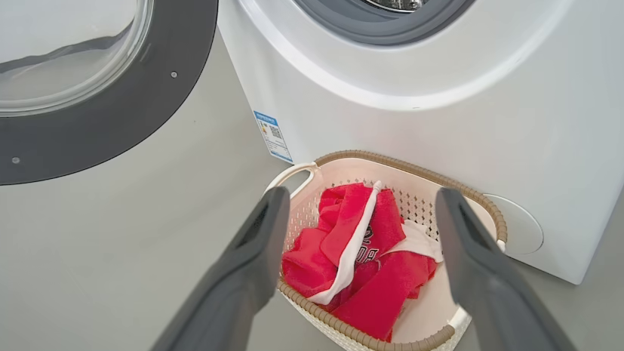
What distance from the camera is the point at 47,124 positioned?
47.7cm

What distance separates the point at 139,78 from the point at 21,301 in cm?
50.5

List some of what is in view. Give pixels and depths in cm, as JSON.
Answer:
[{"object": "washing machine door", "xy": [19, 17], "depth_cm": 41.6}, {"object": "basket", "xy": [388, 155], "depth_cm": 54.3}]

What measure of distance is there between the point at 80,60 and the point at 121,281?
0.400 m

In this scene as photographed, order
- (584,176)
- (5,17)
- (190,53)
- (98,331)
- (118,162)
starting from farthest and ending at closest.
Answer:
(118,162)
(98,331)
(190,53)
(5,17)
(584,176)

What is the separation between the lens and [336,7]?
1.593 feet

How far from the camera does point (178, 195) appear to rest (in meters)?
0.839

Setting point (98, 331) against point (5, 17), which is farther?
point (98, 331)

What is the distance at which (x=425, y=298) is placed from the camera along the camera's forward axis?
0.495m

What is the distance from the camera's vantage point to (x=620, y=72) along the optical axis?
274mm

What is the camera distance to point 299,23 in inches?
20.81

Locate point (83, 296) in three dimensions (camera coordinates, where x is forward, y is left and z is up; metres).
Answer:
(0.686, 0.399, -0.211)

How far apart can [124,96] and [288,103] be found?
0.243 meters

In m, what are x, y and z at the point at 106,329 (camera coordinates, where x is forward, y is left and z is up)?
(0.618, 0.324, -0.244)

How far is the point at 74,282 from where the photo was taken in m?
0.714

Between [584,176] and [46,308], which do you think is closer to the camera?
[584,176]

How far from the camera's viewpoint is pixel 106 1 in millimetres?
453

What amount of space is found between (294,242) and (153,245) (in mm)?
340
